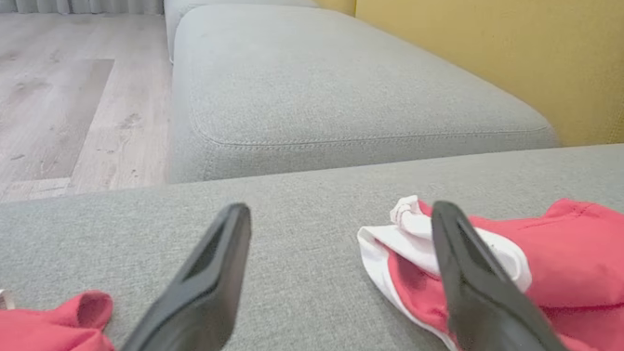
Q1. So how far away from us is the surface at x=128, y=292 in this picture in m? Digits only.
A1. 0.232

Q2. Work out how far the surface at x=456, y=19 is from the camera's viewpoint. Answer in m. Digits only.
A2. 0.988

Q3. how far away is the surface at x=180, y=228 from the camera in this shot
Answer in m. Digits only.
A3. 0.288

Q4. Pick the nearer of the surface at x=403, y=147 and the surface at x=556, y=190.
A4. surface at x=556, y=190

